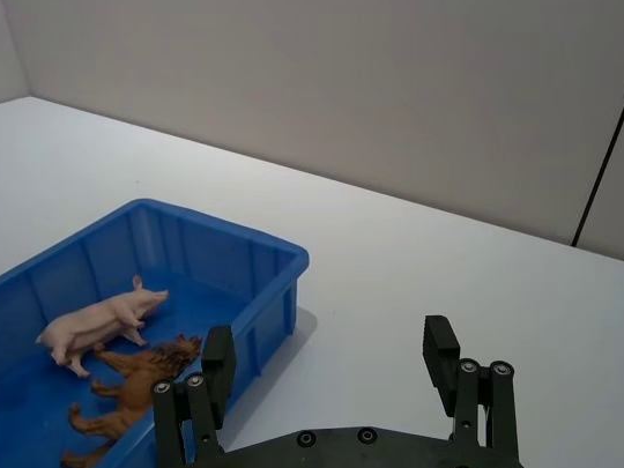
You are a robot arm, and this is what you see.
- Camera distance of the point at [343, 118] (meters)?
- approximately 0.546 metres
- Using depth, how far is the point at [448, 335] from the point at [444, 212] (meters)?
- approximately 0.387 metres
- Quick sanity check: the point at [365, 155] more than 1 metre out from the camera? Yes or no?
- no
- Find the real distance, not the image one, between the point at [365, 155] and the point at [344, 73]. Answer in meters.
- approximately 0.101 metres
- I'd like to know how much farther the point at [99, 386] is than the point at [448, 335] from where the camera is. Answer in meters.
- approximately 0.147 metres
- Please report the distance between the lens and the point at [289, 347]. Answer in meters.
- approximately 0.362 metres
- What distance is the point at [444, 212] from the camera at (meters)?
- approximately 0.530 metres
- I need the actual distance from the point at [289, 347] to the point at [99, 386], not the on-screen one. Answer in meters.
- approximately 0.136 metres
